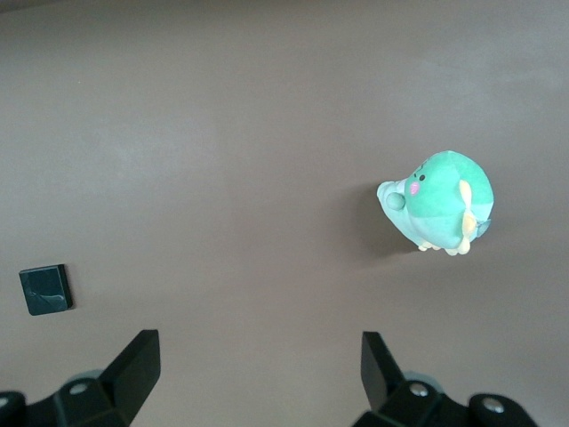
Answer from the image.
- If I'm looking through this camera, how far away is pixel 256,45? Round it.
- Around 0.57 m.
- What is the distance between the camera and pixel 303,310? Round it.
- Somewhere near 0.62 m.
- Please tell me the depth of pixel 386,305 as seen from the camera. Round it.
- I'd estimate 0.62 m.
